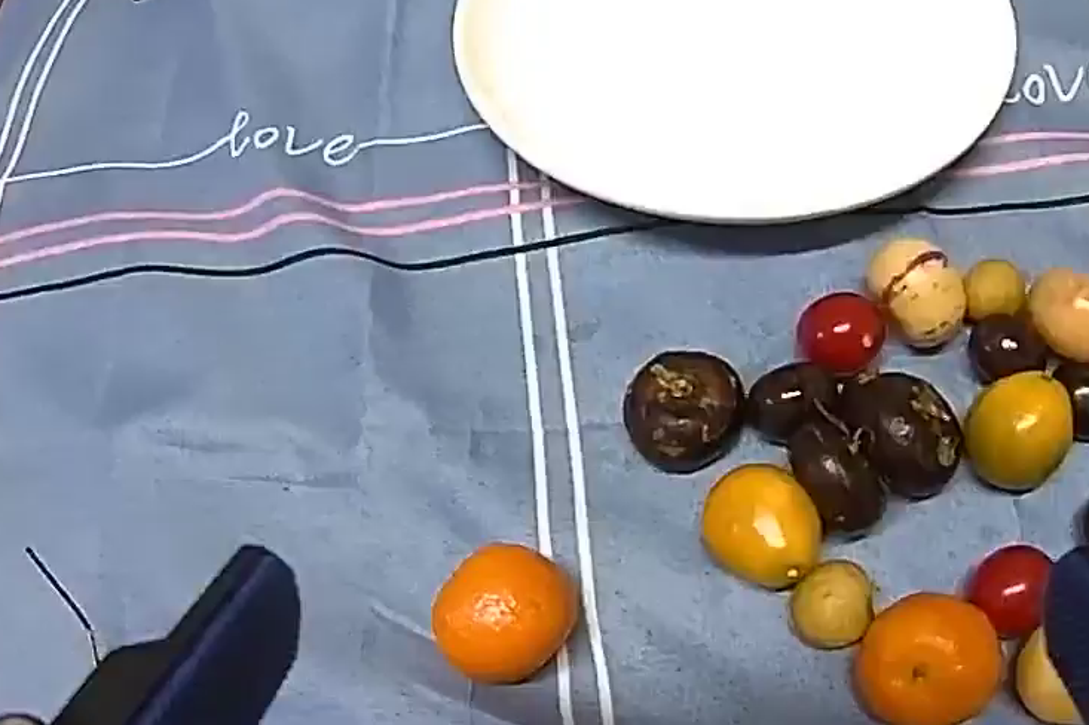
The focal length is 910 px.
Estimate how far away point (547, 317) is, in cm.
35.9
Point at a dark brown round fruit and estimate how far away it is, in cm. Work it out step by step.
Position in the image: (681, 409)
Endpoints: (683, 351), (683, 471)
Size in pixels = 471 − 351 = 120 px
True size ≈ 4.3 cm
Distance = focal length × true size / size in pixels = 910 × 4.3 / 120 = 32.6 cm
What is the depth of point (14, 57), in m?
0.456
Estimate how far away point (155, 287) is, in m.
0.366
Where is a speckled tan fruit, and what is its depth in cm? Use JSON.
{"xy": [1085, 321], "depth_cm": 30.7}
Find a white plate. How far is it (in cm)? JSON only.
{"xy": [722, 33], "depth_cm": 42.7}
